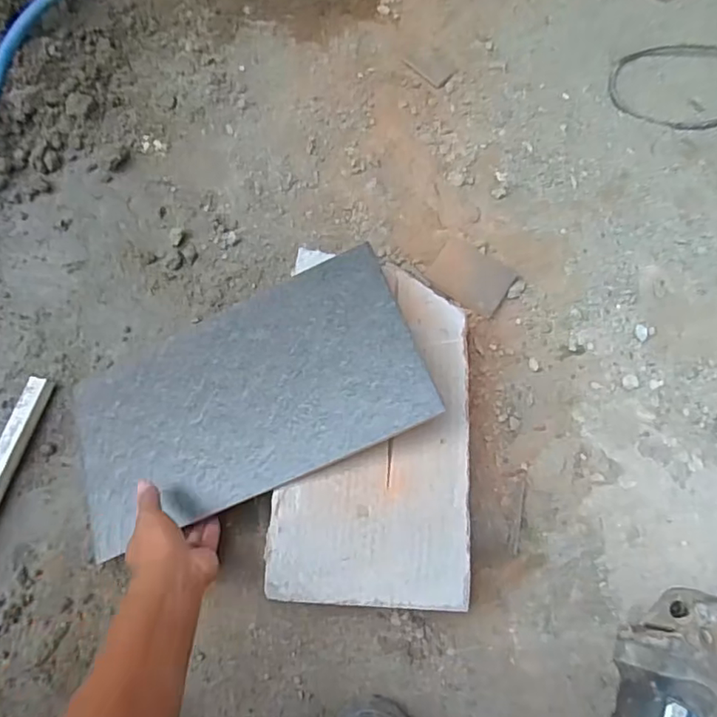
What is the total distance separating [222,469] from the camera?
580 mm

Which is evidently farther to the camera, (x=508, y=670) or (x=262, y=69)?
(x=262, y=69)

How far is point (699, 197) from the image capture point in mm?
764

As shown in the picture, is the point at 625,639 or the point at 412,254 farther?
the point at 412,254

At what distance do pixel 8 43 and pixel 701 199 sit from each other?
0.990 metres

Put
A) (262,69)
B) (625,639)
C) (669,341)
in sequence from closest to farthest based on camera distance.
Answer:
(625,639)
(669,341)
(262,69)

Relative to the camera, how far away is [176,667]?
1.328ft

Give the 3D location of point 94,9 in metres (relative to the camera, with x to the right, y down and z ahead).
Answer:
(-0.410, -0.543, 0.854)

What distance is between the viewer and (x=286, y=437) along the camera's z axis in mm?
572

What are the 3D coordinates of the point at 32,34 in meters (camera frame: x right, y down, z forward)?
(-0.478, -0.475, 0.805)

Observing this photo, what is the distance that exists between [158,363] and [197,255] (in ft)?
0.572

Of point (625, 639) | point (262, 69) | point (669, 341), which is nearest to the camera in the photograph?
point (625, 639)

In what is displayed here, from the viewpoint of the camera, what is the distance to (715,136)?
812 mm

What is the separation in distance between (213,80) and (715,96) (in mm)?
763

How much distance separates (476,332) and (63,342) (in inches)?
20.66

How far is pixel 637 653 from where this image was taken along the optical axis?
1.478 feet

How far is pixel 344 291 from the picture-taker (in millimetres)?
614

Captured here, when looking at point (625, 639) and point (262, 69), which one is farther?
point (262, 69)

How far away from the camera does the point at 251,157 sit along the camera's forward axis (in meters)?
0.810

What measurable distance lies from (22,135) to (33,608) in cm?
63.3

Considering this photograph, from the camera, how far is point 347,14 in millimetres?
901

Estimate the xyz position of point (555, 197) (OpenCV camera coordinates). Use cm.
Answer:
(27.6, -22.6, 78.3)

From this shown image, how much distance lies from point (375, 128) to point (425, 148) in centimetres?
8.2
